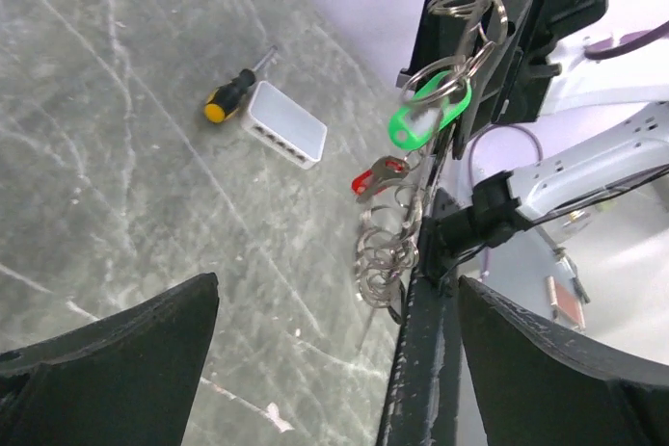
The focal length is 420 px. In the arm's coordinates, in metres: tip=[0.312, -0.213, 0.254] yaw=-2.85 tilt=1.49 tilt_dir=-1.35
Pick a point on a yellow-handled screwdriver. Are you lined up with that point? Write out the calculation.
Yellow-handled screwdriver: pixel (227, 95)
Going straight down, the gripper lands at: (134, 390)
Offset right in the image ≈ 0.003 m
Offset up in the image ≈ 0.295 m
Image right, in the arm's axes = (cos(yaw), sin(yaw)) = (cos(-2.85), sin(-2.85)) = (-0.958, -0.287)
Image up, in the arm's axes = (-sin(yaw), cos(yaw)) = (0.287, -0.958)
Move = offset right * image right + offset up * image up = 0.003 * (-0.958, -0.287) + 0.295 * (0.287, -0.958) = (0.082, -0.283) m
Target = tip + move = (0.312, -0.213) + (0.082, -0.283) = (0.394, -0.496) m
Length of the move = sqrt(0.082^2 + (-0.283)^2) = 0.295 m
Lined up (within 0.02 m)? 0.295 >= 0.02, so no
